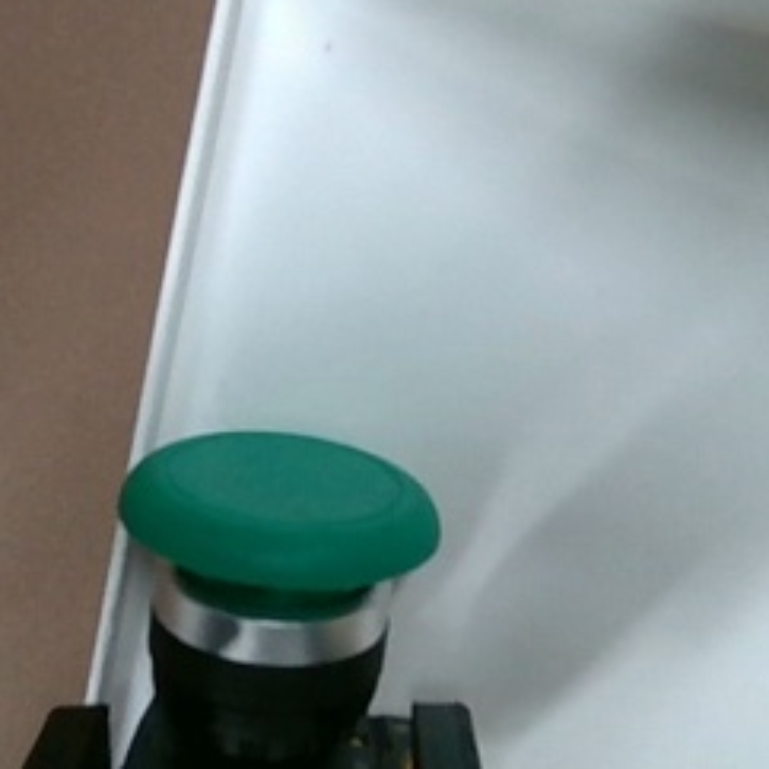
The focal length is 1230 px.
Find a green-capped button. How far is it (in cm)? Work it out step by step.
Pixel: (290, 522)
Edge pixels: (125, 524), (436, 524)
Apparent size = 436 − 125 = 311 px
Actual size ≈ 3.6 cm
Distance from the camera = focal length × actual size ÷ apparent size = 1230 × 3.6 ÷ 311 = 14.2 cm
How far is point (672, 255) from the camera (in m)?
0.20
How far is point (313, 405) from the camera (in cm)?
20.2
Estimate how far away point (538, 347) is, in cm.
19.9
